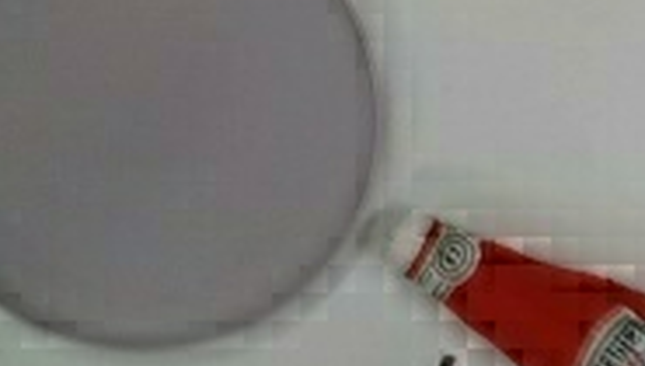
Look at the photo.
Roughly how far is point (x=479, y=301) from point (x=364, y=71) in the actual scene? (Unit: centimeters) Just the number. 13.4
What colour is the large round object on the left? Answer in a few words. grey
How far is point (x=71, y=176) from me, looking through this camera? (Unit: centimeters) Just the number. 56.0
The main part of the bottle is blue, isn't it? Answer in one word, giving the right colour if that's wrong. Red
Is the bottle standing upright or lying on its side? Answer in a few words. lying on its side
